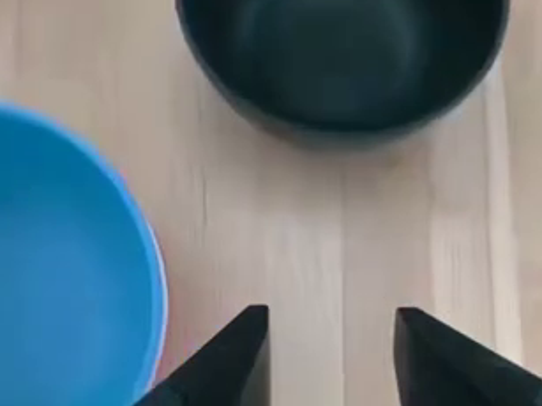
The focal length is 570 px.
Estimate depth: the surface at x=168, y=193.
approx. 31 cm
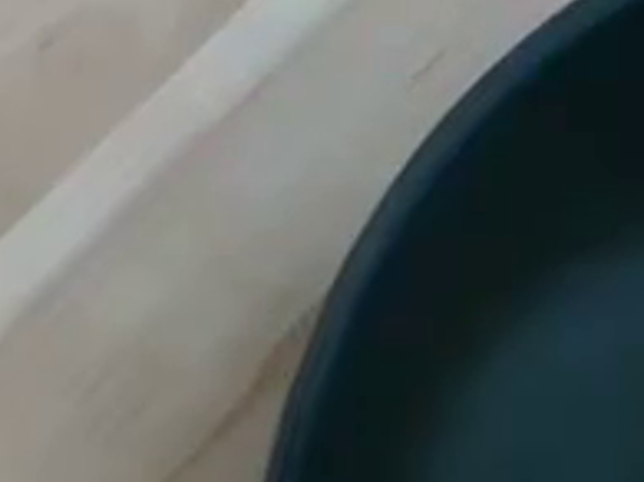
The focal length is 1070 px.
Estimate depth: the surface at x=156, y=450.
approx. 17 cm
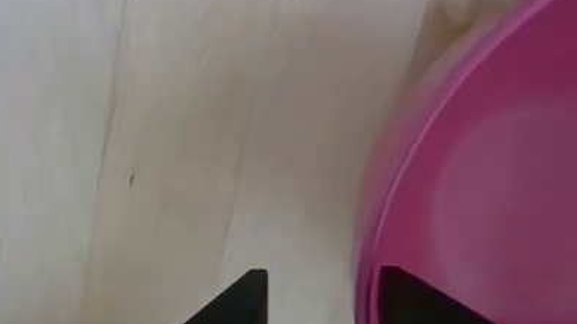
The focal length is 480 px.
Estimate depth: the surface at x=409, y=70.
approx. 18 cm
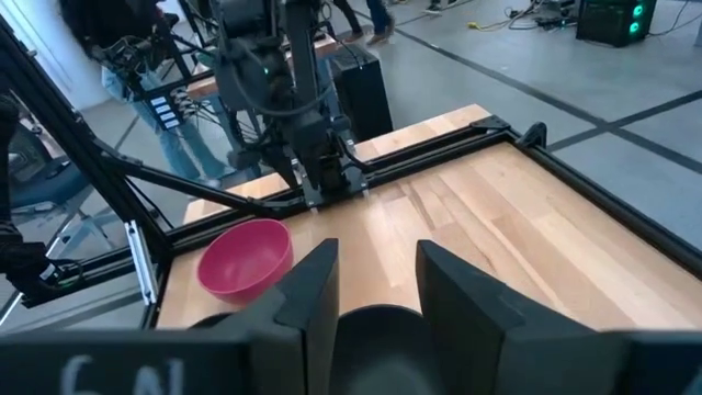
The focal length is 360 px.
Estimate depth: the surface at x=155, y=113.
approx. 198 cm
